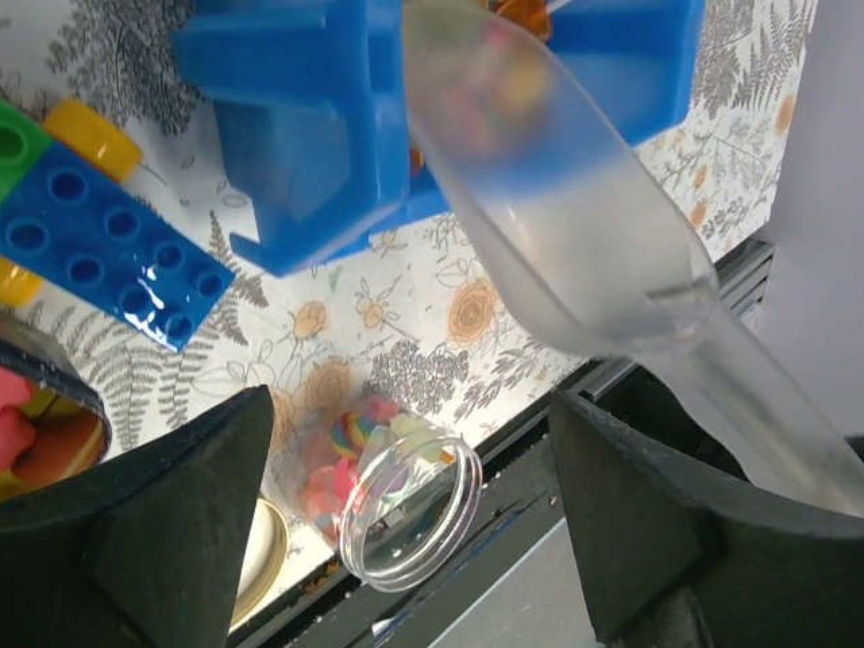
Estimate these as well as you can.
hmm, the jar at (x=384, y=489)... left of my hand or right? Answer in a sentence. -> The answer is left.
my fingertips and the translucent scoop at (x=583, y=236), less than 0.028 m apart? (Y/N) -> N
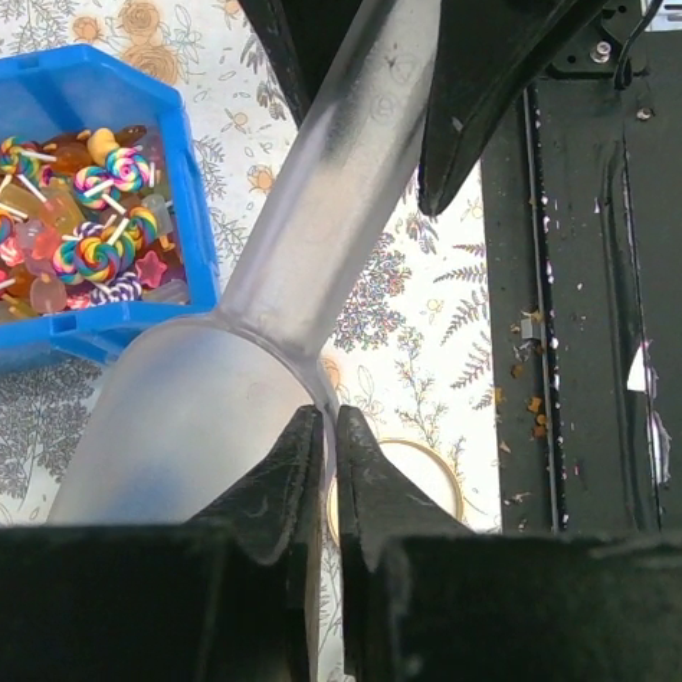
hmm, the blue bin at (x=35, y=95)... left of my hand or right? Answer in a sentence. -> The answer is left.
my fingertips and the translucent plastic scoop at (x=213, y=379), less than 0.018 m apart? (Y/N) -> N
